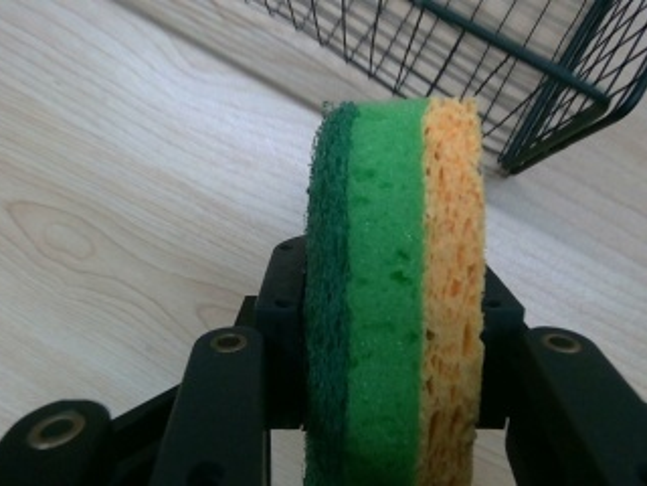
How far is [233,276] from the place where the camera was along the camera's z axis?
0.624 ft

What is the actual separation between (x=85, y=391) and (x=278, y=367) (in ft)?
0.500

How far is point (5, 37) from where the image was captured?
0.204 metres

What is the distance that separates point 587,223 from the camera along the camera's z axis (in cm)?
18.2

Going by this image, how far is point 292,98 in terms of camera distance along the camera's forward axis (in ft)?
0.634

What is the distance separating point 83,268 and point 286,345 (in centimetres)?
15.3

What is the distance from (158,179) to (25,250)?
67 mm

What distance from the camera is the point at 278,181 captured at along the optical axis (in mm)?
191

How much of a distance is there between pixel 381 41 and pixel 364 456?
17.6 centimetres

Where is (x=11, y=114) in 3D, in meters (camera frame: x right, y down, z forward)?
(-0.142, -0.058, 0.201)

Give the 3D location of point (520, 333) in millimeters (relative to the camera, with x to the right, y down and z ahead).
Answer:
(34, 16, 75)

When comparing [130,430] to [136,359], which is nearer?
[130,430]

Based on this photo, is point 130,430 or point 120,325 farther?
point 120,325

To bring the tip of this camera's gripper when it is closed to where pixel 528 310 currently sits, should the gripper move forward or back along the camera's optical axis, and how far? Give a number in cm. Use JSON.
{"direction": "forward", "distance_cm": 6.9}

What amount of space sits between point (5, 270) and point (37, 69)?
92 millimetres

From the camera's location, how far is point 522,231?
0.183 m

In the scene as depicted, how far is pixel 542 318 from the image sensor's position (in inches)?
7.13

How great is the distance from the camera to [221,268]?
191mm

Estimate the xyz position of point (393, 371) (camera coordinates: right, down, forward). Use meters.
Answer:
(0.010, 0.019, 0.065)

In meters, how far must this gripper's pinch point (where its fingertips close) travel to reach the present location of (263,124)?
0.107

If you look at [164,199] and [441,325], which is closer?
[441,325]

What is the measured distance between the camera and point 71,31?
0.662 ft

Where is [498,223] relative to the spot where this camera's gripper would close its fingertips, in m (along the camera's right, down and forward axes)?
(0.063, -0.015, 0.072)

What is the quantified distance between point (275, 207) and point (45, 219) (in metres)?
0.103

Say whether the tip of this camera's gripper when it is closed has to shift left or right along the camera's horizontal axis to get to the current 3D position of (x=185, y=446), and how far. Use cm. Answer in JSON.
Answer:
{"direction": "left", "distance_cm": 2.7}
